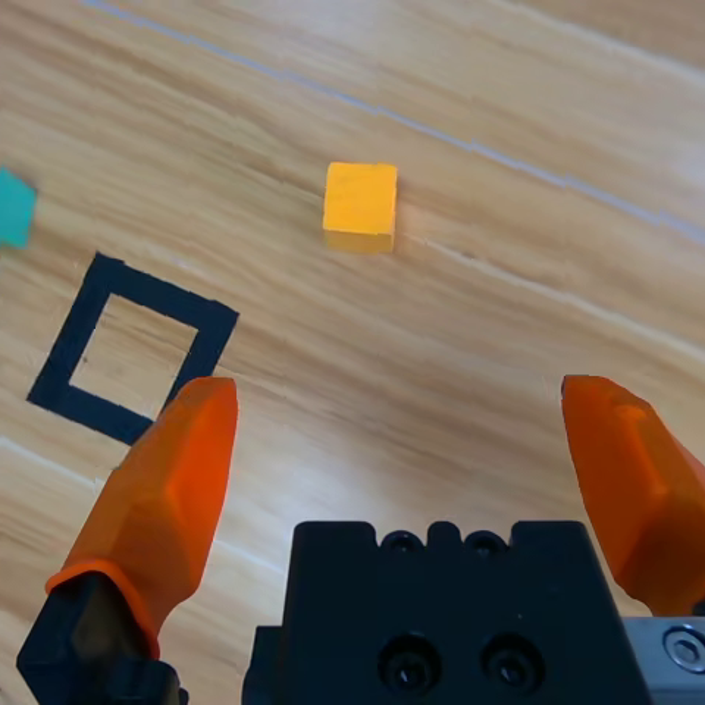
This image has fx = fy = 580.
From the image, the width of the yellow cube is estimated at 40 millimeters.
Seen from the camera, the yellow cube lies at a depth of 321 millimeters.
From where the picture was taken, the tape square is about 359 millimeters away.
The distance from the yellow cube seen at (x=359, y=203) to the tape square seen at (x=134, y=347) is 167 millimeters.
